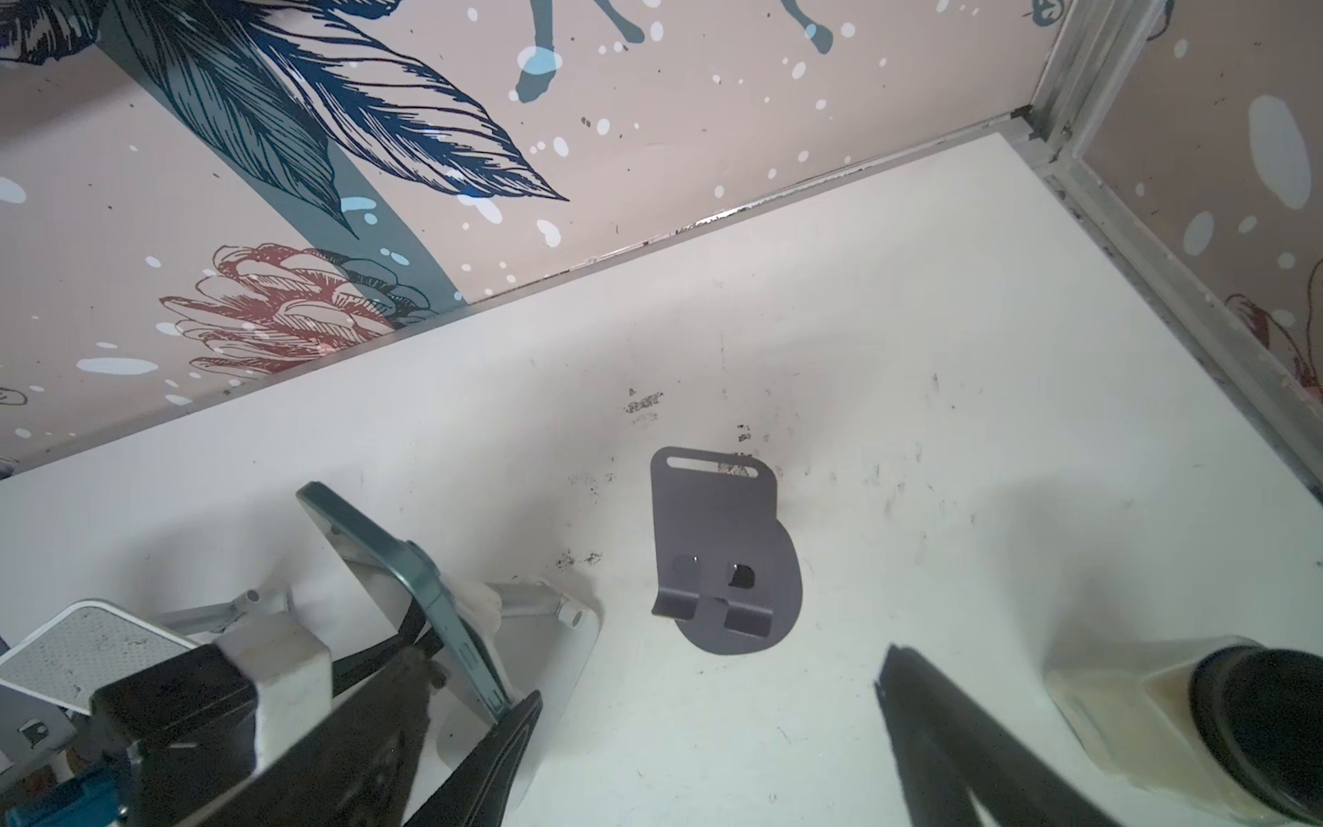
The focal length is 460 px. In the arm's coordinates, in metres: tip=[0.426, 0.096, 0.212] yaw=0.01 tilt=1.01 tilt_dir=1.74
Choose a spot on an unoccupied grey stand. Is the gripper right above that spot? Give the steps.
Unoccupied grey stand: at (714, 528)
Going straight down, the gripper lands at: (743, 689)
Gap right in the image ≈ 0.000 m
Gap up in the image ≈ 0.060 m
Image right, in the arm's axes = (cos(yaw), sin(yaw)) = (cos(0.01), sin(0.01)) = (1.000, 0.010)
Image up, in the arm's axes = (-sin(yaw), cos(yaw)) = (-0.010, 1.000)
Move = gap right · image right + gap up · image up = 0.000 · (1.000, 0.010) + 0.060 · (-0.010, 1.000) = (-0.001, 0.060) m
Target = tip + move = (0.426, 0.096) + (-0.001, 0.060) = (0.425, 0.156) m
Distance to move = √((-0.001)² + 0.060²) = 0.060 m
Lined up (within 0.02 m)? 0.060 ≥ 0.02, so no
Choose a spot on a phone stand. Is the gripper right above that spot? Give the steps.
Phone stand: at (566, 680)
Going straight down, the gripper lands at: (743, 689)
Gap right in the image ≈ -0.105 m
Gap up in the image ≈ 0.003 m
Image right, in the arm's axes = (cos(yaw), sin(yaw)) = (cos(0.01), sin(0.01)) = (1.000, 0.010)
Image up, in the arm's axes = (-sin(yaw), cos(yaw)) = (-0.010, 1.000)
Move = gap right · image right + gap up · image up = -0.105 · (1.000, 0.010) + 0.003 · (-0.010, 1.000) = (-0.105, 0.002) m
Target = tip + move = (0.426, 0.096) + (-0.105, 0.002) = (0.321, 0.098) m
Distance to move = √((-0.105)² + 0.002²) = 0.105 m
Lined up (within 0.02 m)? 0.105 ≥ 0.02, so no
